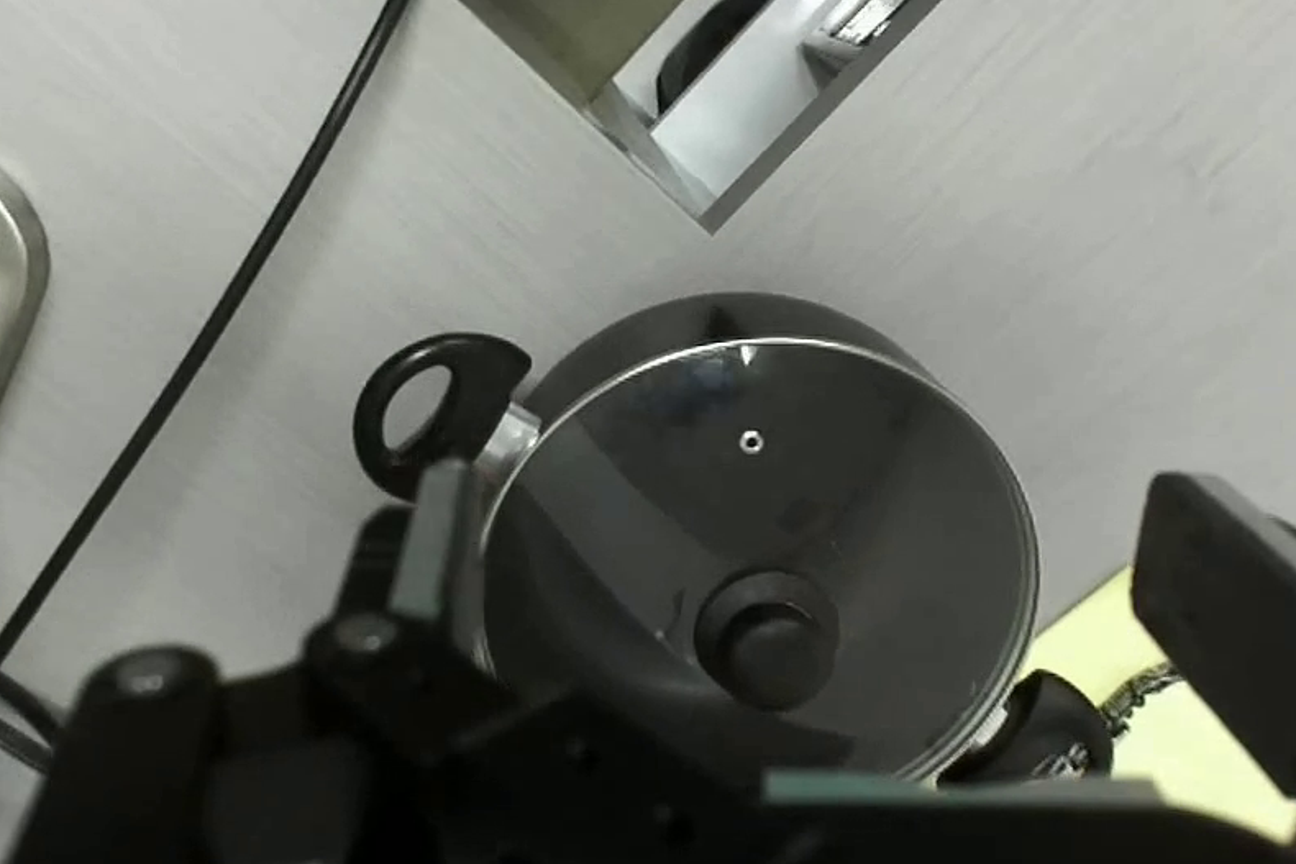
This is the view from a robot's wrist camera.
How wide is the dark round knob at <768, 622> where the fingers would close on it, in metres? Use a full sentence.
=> The true width of the dark round knob at <768, 622> is 0.057 metres.
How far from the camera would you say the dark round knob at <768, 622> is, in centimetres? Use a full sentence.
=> The dark round knob at <768, 622> sits 48.7 centimetres from the camera.
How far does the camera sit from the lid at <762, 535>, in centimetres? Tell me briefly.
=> The lid at <762, 535> is at a depth of 52.4 centimetres.
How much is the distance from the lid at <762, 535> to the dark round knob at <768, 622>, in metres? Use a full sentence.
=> The distance separating the lid at <762, 535> and the dark round knob at <768, 622> is roughly 0.048 metres.
